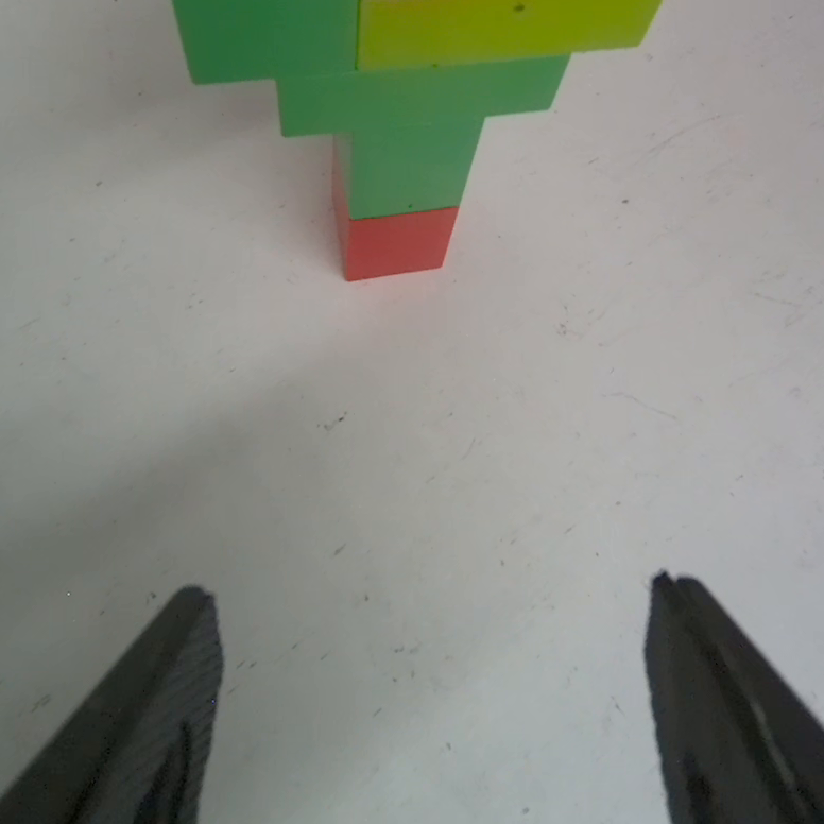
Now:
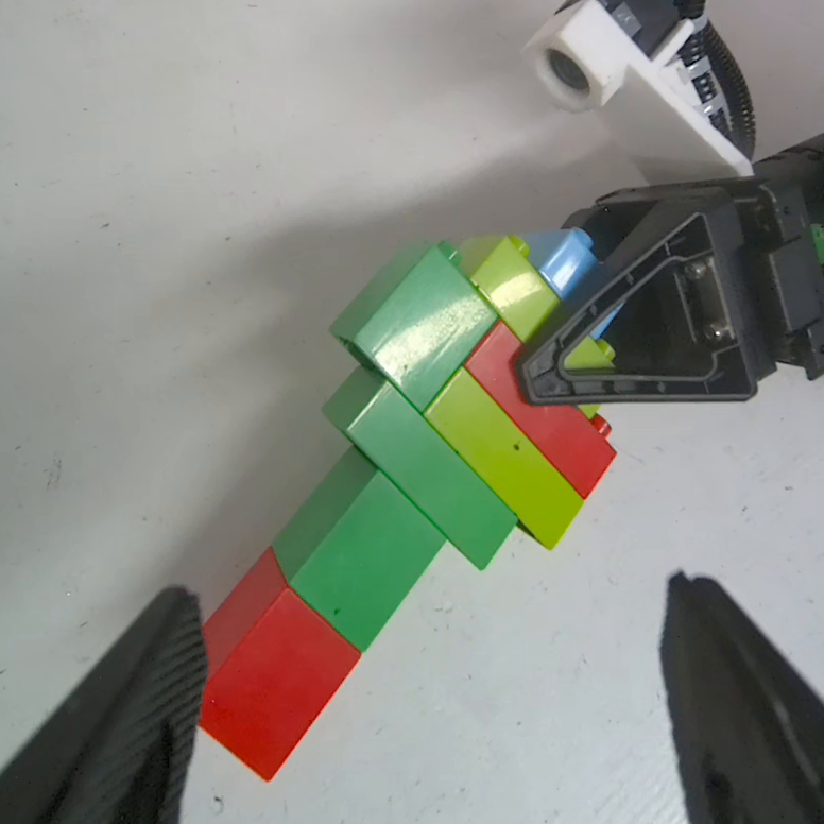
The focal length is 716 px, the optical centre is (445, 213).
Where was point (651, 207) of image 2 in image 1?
moved
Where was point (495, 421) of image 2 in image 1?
moved
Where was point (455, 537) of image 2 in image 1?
moved
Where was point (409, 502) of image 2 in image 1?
moved
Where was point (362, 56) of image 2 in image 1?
out of view
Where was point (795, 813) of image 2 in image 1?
on the gripper
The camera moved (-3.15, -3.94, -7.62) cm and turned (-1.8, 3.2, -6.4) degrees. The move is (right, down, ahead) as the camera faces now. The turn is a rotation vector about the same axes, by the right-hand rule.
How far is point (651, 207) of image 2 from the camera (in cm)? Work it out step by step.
Match in image 1: it moved, so can't triangulate
Estimated depth: about 24.9 cm
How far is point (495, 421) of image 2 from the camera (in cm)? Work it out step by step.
Match in image 1: it moved, so can't triangulate
Estimated depth: about 22.1 cm
